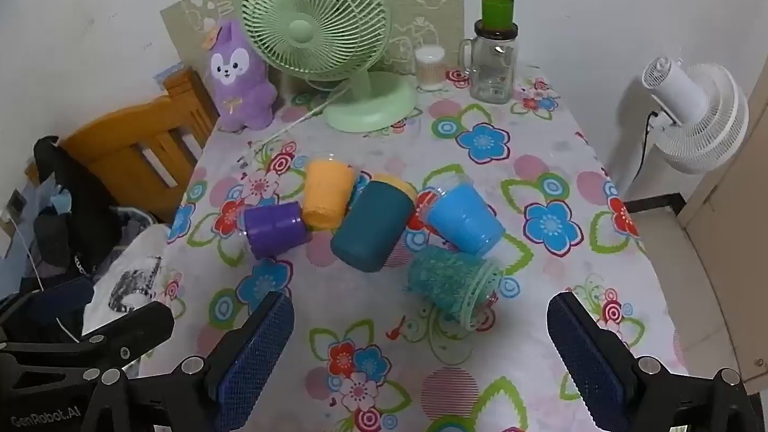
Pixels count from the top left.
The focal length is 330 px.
Input: Which of the white floor fan @ (695,112) or the purple cup @ (273,229) would come nearer the other if slid leftward in the camera's view?
Output: the white floor fan
Input: Treating the picture as a map oriented with north at the top, which is further south: the purple cup @ (273,229) or the purple plush toy?
Output: the purple cup
Input: Tapping the purple plush toy on its left side as the camera sees it: will that move the purple plush toy away from the dark teal cup @ (372,226)?
Output: no
Input: Of the white floor fan @ (695,112) and the green cap @ (498,12), how many sit further right in the photo than the green cap @ (498,12): none or one?
Output: one
Input: If the green cap @ (498,12) should be pushed toward the purple cup @ (273,229), do the fingers go on its left or right side in the camera image?
Output: right
Input: If pixel rows were numbered from the bottom of the photo upward, which of the orange cup @ (327,193) or the purple plush toy would sit on a lower-numbered row?
Output: the orange cup
